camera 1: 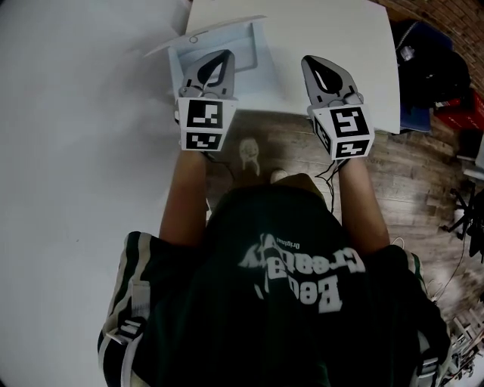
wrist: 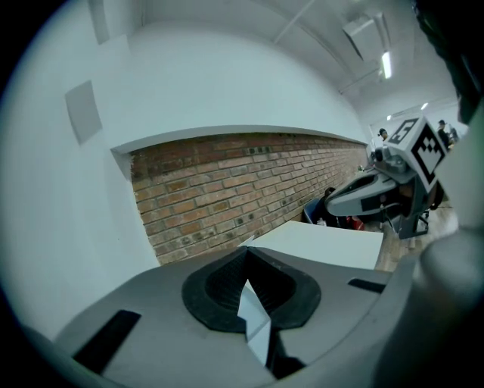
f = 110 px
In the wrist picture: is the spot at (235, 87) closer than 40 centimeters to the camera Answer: no
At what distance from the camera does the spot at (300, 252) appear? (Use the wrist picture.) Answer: 44.8 centimeters
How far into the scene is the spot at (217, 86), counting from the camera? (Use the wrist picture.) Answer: 50.5 centimeters
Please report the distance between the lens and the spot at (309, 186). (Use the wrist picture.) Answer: 95.8 centimeters
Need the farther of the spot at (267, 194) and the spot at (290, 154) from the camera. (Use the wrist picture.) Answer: the spot at (290, 154)
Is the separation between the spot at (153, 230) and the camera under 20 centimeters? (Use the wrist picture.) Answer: no
